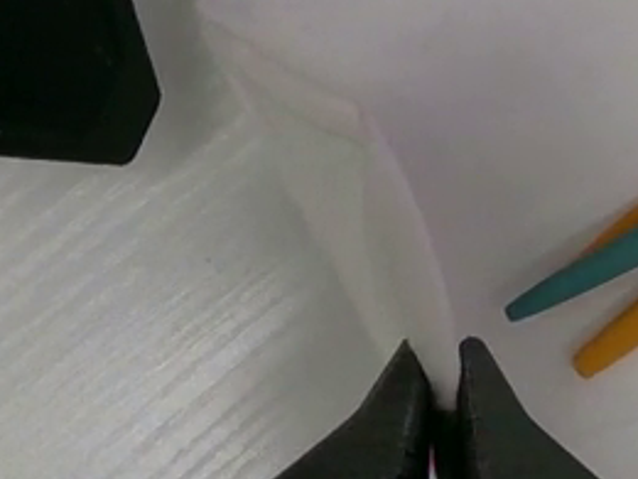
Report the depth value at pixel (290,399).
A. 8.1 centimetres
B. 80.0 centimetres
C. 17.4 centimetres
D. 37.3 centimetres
C

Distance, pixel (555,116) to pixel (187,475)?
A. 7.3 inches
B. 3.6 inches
B

